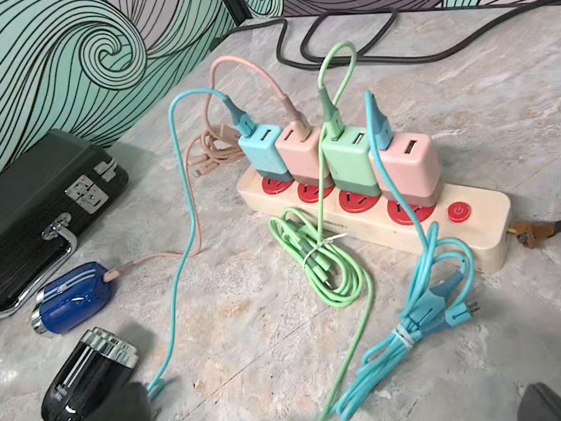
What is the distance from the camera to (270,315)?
30.1 cm

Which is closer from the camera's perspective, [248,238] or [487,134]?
[487,134]

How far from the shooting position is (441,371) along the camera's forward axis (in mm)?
218

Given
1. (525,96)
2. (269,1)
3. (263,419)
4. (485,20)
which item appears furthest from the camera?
(269,1)

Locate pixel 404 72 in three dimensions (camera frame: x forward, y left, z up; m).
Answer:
(0.408, -0.146, 0.150)

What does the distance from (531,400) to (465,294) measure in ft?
0.472

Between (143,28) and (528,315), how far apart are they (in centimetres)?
72.7

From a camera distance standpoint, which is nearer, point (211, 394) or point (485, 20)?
point (211, 394)

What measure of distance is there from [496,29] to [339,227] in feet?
0.945

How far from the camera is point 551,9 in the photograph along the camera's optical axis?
1.185 ft

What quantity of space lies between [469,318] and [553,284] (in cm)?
6.2

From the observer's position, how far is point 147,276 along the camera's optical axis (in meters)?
0.405

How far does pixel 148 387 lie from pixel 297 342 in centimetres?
11.5

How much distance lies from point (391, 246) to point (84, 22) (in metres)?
0.623

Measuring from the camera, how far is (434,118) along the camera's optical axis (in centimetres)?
34.3

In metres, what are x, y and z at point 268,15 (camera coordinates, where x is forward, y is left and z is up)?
(0.735, 0.020, 0.366)

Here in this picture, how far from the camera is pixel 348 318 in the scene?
268 mm

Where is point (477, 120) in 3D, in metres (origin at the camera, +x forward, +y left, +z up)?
(0.317, -0.183, 0.077)

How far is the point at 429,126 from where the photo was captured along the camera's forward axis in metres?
0.341

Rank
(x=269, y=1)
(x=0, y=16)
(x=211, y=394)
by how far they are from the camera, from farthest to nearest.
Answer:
(x=269, y=1) → (x=0, y=16) → (x=211, y=394)

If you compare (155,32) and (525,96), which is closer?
(525,96)

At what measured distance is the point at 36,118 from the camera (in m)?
0.631

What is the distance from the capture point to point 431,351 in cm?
22.7
